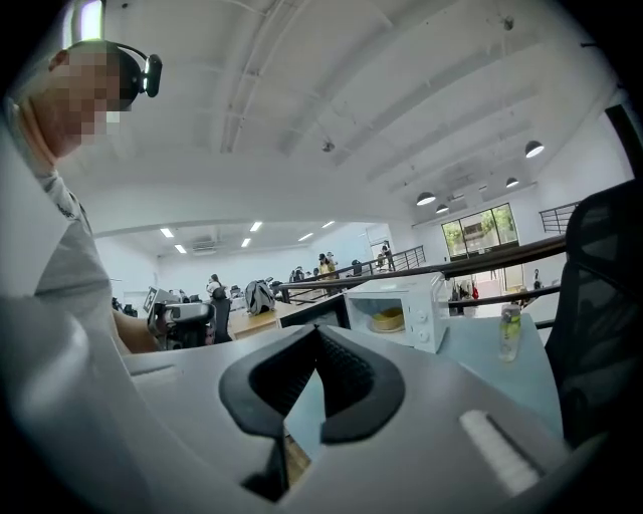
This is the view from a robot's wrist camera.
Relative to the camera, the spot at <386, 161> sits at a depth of 3.90 metres.
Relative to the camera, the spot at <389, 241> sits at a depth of 5.32 metres.
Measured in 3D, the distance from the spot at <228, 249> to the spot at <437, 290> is 6.26 metres.
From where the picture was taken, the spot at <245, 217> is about 2.39 metres away.
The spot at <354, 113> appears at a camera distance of 2.25 metres.
